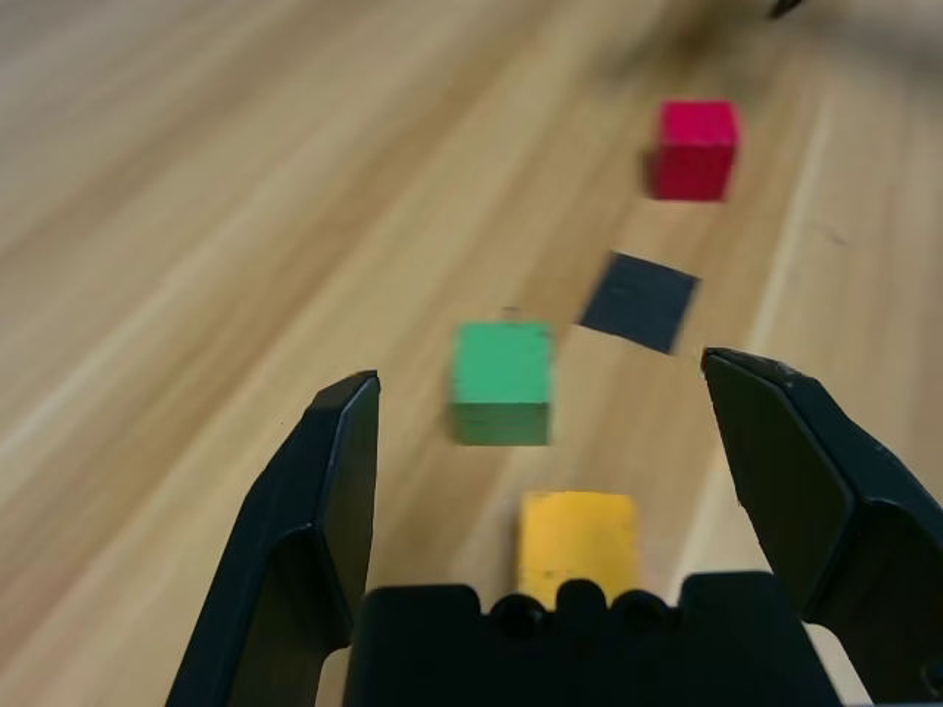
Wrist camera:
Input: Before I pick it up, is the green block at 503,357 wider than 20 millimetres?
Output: Yes
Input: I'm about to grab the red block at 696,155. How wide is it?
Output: 40 millimetres
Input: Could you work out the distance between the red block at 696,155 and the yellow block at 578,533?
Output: 218 millimetres or so.
